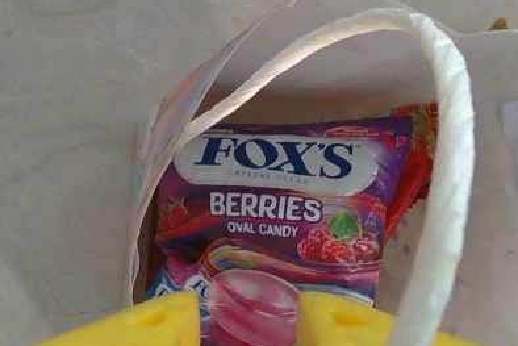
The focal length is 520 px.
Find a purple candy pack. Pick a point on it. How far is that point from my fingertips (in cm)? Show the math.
Where the fingertips would meet: pixel (249, 319), depth: about 9.3 cm
Purple candy pack: pixel (274, 211), depth: about 23.2 cm
Ahead = object depth - fingertip depth = 23.2 - 9.3 = 13.9 cm
Right of the fingertips: about 1.2 cm
Down from the fingertips: about 0.4 cm
Straight-line distance = sqrt(ahead^2 + right^2 + down^2) = sqrt(13.9^2 + 1.2^2 + 0.4^2) = 14.0 cm
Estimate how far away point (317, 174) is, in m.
0.238
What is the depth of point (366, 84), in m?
0.265
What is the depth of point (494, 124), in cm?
25.0
